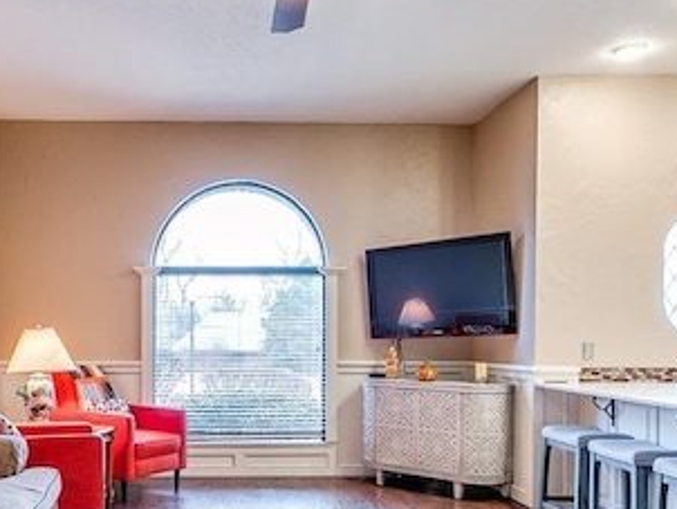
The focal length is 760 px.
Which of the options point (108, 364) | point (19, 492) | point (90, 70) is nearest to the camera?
point (19, 492)

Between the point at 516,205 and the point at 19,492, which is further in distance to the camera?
the point at 516,205

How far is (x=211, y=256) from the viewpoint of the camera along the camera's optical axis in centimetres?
610

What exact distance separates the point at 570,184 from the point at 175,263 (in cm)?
297

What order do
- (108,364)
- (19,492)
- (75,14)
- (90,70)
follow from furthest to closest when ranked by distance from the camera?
(108,364)
(90,70)
(75,14)
(19,492)

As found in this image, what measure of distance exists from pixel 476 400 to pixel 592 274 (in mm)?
1118

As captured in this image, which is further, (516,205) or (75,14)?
(516,205)

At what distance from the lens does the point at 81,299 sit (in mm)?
5881

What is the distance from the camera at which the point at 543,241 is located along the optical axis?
5184 millimetres

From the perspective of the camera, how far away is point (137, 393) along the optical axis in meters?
5.84

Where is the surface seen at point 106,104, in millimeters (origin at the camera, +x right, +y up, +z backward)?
(-1722, 1100, -5550)

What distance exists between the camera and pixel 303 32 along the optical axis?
4381 mm

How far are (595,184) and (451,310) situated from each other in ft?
4.18

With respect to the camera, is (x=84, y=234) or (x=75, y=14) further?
(x=84, y=234)

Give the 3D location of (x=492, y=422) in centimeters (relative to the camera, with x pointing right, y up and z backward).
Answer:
(105, -118, -531)

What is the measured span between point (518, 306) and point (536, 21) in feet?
6.25

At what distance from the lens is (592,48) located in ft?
15.8

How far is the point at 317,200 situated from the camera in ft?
20.4

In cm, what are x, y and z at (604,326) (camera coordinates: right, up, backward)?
(171, -49, -519)

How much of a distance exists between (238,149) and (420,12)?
2327 mm

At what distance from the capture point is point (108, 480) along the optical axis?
14.5 feet

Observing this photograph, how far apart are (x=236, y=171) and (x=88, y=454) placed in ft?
9.72

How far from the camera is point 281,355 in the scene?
608cm
